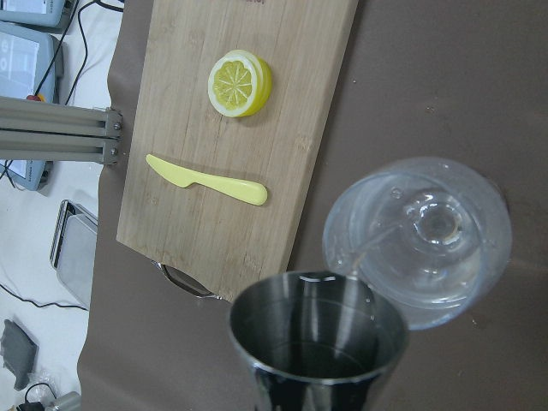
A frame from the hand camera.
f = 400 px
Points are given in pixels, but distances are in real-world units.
The estimated distance from the spot at (308, 372) to the spot at (143, 55) is 426 millimeters.
The estimated distance from the spot at (240, 247) to the spot at (500, 190) is 243 millimeters.
The estimated distance from the spot at (98, 44) to the spot at (74, 193) is 277 millimeters.
